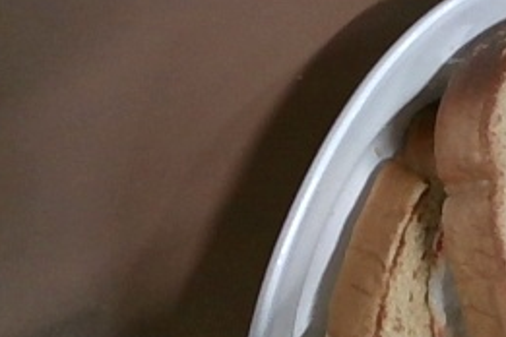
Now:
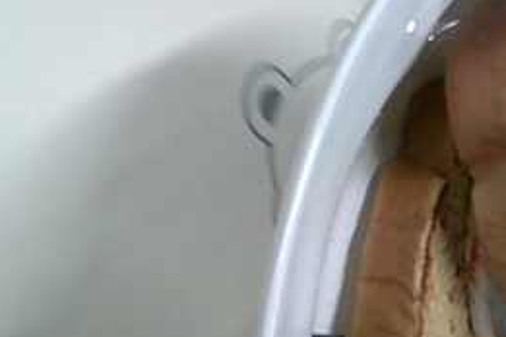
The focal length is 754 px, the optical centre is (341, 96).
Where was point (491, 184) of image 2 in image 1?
moved
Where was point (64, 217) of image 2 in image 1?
out of view
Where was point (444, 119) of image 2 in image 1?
moved
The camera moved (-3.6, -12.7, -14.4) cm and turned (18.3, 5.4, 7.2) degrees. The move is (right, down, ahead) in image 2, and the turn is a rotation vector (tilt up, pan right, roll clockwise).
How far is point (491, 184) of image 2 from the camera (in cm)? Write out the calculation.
In image 1: it moved, so can't triangulate
Depth ≈ 16.7 cm
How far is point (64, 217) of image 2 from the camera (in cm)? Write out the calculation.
In image 1: out of view, so can't triangulate
Depth ≈ 24.3 cm
